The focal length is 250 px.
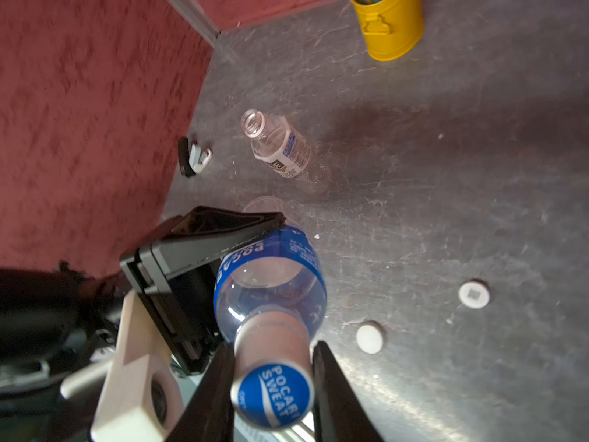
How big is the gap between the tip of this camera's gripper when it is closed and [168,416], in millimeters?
55

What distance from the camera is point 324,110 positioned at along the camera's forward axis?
50.3cm

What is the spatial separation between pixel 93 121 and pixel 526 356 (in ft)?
2.927

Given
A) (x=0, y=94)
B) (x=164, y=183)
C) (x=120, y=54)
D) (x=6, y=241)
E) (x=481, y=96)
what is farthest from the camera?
(x=164, y=183)

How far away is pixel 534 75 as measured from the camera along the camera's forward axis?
355mm

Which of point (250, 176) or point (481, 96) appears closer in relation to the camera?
point (481, 96)

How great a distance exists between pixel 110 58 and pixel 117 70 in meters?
0.026

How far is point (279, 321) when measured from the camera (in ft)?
0.307

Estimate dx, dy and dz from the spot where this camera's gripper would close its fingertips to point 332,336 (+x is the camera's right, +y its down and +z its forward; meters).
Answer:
(0.068, 0.128, 0.322)

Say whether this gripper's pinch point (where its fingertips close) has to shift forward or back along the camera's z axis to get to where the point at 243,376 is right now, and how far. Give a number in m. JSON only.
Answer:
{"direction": "back", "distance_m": 0.017}

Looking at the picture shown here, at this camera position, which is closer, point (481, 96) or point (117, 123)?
point (481, 96)

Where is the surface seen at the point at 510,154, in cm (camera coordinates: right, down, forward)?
(28.2, -8.2, 35.2)

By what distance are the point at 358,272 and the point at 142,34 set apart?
771 millimetres

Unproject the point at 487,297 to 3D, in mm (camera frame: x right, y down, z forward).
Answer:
(235, 87, 328)

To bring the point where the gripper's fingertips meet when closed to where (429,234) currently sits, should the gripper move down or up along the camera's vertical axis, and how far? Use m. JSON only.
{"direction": "up", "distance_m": 0.032}

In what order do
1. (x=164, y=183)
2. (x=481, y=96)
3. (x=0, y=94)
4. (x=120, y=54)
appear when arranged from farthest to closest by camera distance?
(x=164, y=183) > (x=120, y=54) > (x=0, y=94) > (x=481, y=96)

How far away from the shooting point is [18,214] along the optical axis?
19.38 inches

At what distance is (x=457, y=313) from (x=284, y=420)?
347mm

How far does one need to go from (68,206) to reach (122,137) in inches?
8.33

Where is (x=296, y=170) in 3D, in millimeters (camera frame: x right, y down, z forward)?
(2, -70, 371)

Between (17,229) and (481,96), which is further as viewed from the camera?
(17,229)

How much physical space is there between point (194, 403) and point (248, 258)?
0.076 metres

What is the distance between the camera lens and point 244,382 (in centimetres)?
7.9

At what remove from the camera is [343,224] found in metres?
0.442

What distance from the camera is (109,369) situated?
10.8 cm

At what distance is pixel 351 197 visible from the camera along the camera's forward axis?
0.444m

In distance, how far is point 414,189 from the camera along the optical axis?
15.72 inches
